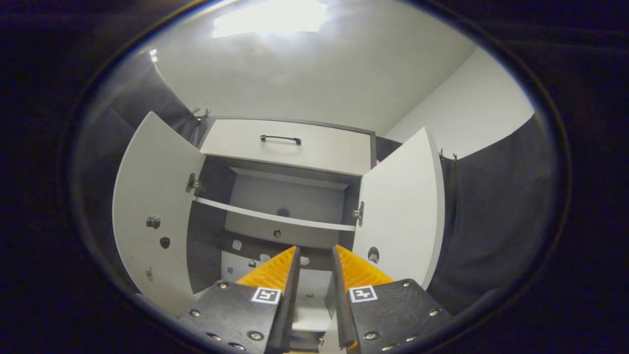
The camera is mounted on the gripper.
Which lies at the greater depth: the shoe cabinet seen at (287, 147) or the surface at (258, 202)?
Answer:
The surface at (258, 202), it's more distant.
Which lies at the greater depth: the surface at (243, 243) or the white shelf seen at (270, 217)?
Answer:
The surface at (243, 243), it's more distant.
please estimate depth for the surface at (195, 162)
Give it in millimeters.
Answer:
Depth: 367 millimeters.
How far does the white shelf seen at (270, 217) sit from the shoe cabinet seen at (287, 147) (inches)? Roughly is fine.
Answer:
roughly 8 inches
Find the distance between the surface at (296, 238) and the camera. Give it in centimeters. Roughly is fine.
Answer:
Roughly 61 centimeters.
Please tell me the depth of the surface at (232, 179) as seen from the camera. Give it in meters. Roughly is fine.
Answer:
Roughly 0.62 meters from the viewpoint.
